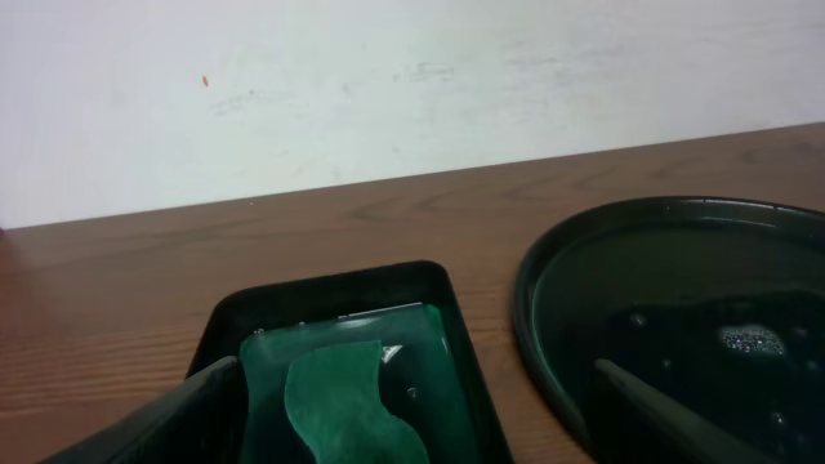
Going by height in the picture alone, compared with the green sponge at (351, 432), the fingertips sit higher.
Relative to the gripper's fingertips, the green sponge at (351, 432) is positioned 3.7 cm left, 13.8 cm down and 9.5 cm forward.
